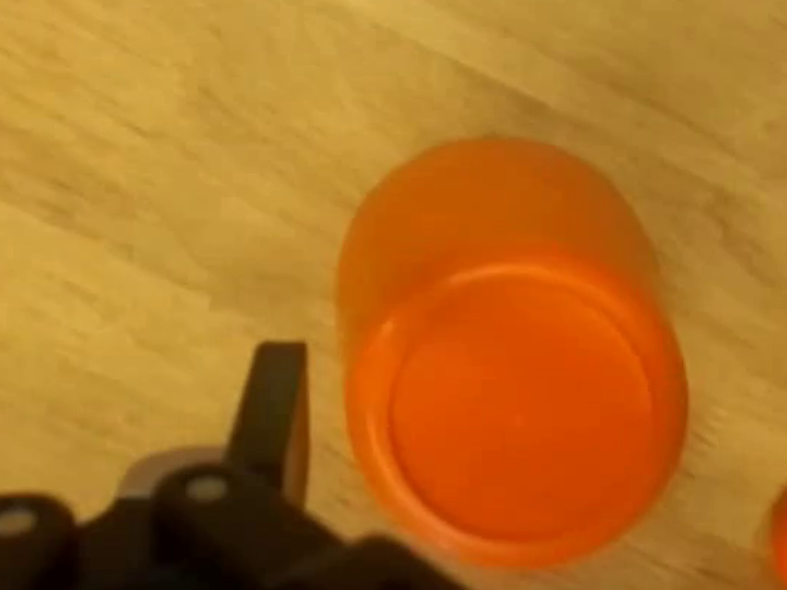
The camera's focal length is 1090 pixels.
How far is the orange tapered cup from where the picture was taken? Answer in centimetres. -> 17.5 centimetres
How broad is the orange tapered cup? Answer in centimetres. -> 5.4 centimetres
